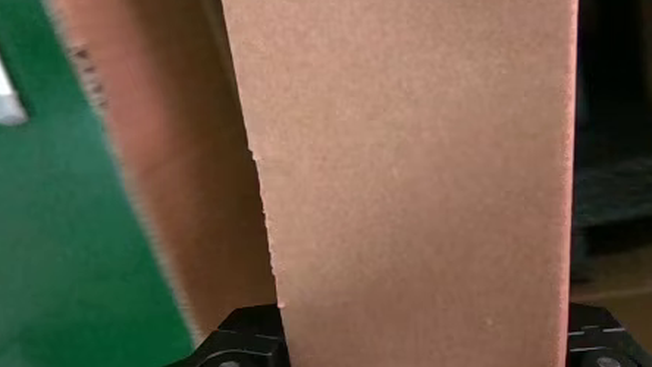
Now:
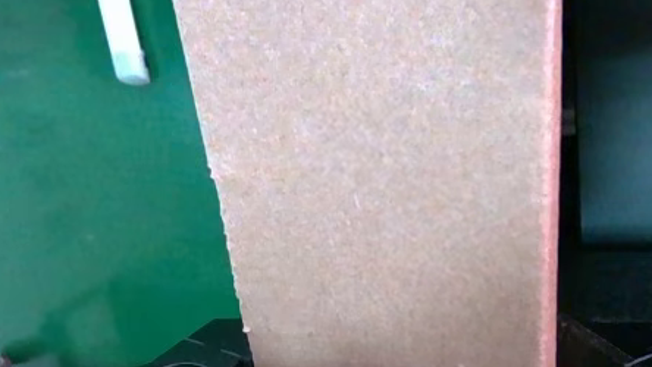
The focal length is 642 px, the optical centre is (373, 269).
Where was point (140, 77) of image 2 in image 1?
[17, 116]
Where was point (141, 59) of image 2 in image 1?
[16, 99]
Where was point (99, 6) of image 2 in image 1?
out of view
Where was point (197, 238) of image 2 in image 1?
[99, 262]
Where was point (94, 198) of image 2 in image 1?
out of view
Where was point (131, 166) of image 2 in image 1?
[21, 204]
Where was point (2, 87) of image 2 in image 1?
out of view
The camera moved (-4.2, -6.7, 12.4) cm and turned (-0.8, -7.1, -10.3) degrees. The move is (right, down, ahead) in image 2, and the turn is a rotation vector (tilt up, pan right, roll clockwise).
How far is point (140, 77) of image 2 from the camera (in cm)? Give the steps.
Match in image 1: (17, 116)
Lens distortion: small
With the camera's turn undone = (17, 116) rotated by (0.8, 7.1, 10.3) degrees = (145, 64)
Disparity in y = 64 − 77 = -13 px
Pixels from centre = 64 − 269 = -205 px
Depth = (focal length × move down − pixels from centre × move ahead) ÷ disparity = (642 × (-6.7) − (-205) × 12.4) ÷ (-13) = (-4301.4 − (-2542)) ÷ (-13) = -1759.4 ÷ (-13) = 135.3 cm
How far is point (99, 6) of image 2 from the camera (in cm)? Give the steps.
Match in image 1: out of view, so can't triangulate
Depth by eye ≈ 131.9 cm
